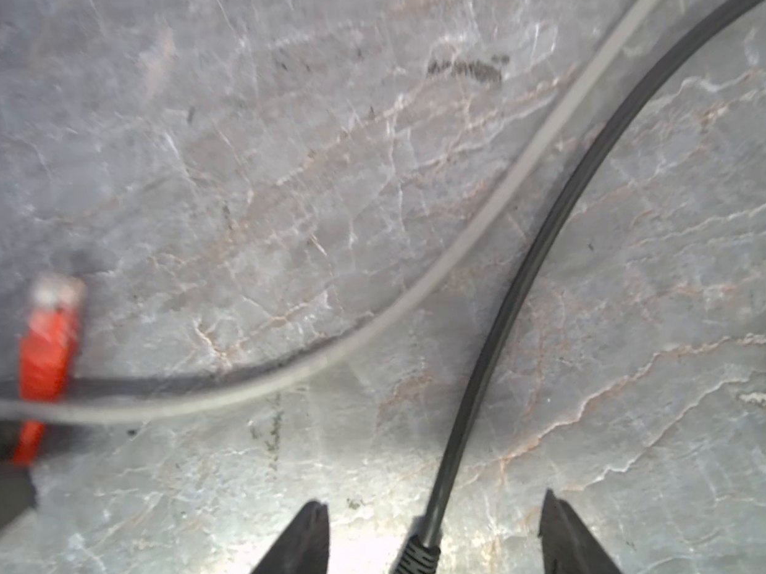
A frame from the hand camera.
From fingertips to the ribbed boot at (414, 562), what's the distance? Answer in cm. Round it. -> 6 centimeters away.
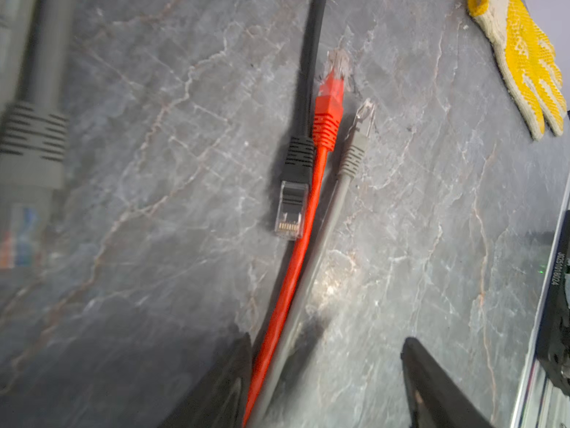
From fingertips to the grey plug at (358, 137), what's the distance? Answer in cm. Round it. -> 10 centimeters away.
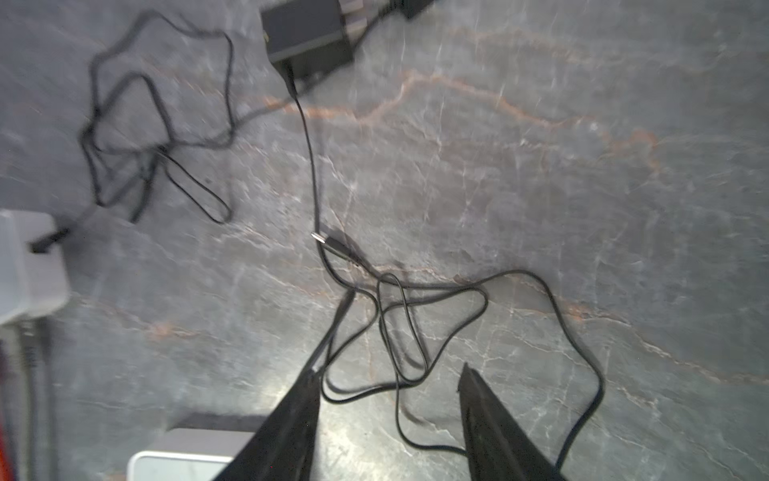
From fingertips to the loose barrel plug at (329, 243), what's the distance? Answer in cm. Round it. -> 10 centimeters away.
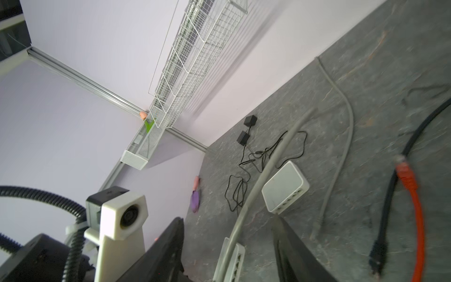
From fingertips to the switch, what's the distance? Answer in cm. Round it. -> 29 centimeters away.
